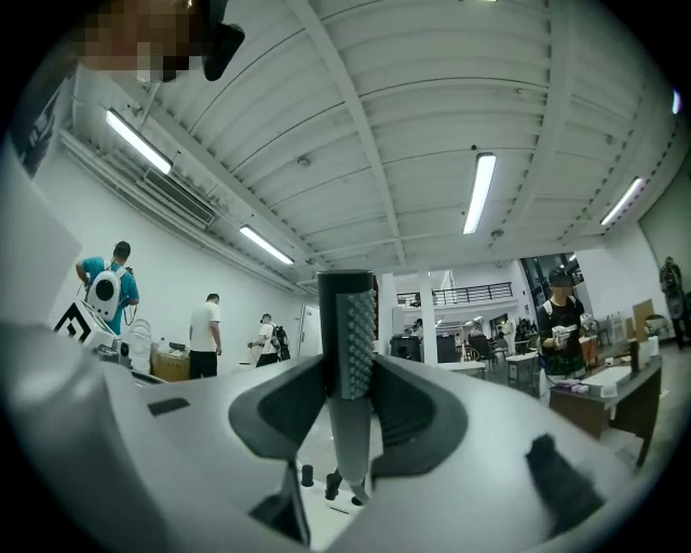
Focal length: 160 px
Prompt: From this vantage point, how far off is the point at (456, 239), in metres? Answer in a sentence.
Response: The z-distance from the camera to the point at (456, 239) is 2.67 metres.

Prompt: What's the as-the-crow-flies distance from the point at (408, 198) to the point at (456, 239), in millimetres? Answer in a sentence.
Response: Measured in 3D, the distance from the point at (408, 198) to the point at (456, 239) is 1412 millimetres.

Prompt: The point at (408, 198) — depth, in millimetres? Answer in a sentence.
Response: In camera coordinates, the point at (408, 198) has a depth of 2004 millimetres.

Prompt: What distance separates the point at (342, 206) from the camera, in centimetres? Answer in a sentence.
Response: The point at (342, 206) has a depth from the camera of 225 centimetres.

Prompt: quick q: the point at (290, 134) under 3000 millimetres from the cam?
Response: Yes.

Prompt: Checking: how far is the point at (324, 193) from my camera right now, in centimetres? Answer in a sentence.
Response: The distance between the lens and the point at (324, 193) is 204 centimetres.

